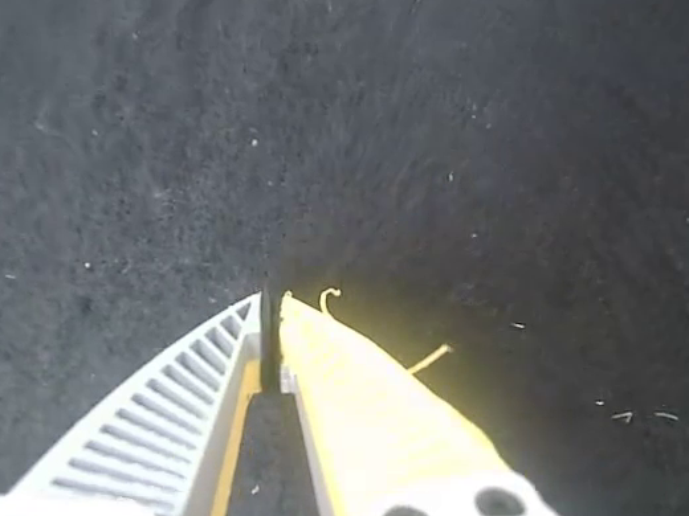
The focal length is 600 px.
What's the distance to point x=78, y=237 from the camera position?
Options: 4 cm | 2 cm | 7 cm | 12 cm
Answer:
12 cm
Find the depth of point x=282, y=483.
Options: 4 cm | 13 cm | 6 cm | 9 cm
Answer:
13 cm
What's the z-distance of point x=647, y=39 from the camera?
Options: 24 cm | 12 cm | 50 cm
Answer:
12 cm
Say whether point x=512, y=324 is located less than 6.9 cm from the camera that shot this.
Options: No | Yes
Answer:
No
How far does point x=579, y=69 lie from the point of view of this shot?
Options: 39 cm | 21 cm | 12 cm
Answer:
12 cm
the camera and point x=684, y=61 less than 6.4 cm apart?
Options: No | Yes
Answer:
No
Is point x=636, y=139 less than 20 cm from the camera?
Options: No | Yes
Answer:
Yes
